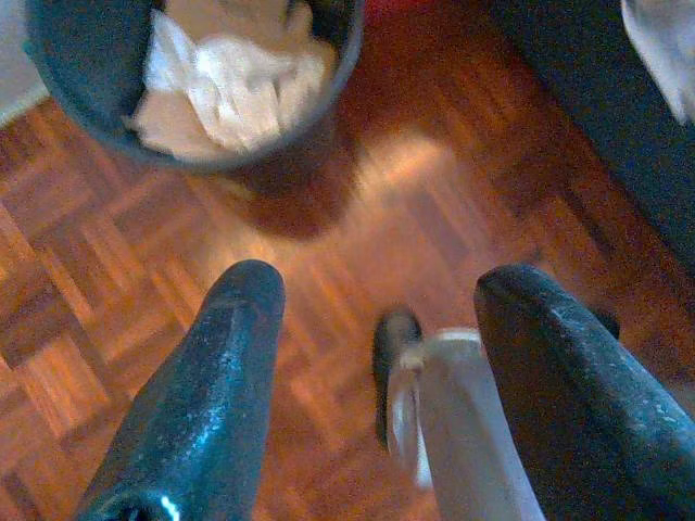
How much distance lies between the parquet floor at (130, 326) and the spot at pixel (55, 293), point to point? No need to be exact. 12 centimeters
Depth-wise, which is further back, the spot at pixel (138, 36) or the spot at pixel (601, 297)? the spot at pixel (601, 297)
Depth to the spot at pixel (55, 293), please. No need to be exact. 65 centimeters
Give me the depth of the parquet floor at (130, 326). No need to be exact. 65 centimeters
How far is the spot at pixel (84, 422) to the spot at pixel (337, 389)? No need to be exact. 37 centimeters
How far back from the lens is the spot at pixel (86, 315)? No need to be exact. 65 centimeters
